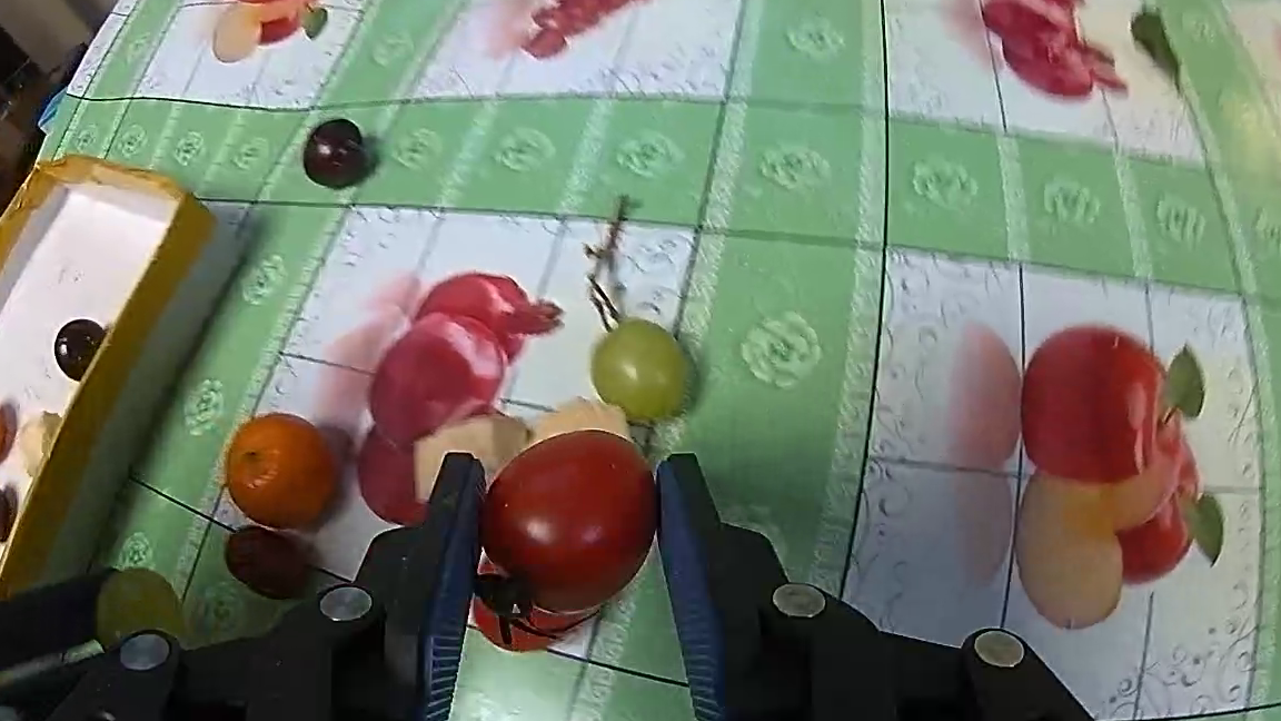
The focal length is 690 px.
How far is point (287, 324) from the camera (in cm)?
24.9
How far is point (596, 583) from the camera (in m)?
0.109
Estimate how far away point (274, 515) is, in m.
0.187
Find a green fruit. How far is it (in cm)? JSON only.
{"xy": [636, 363], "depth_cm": 18.0}
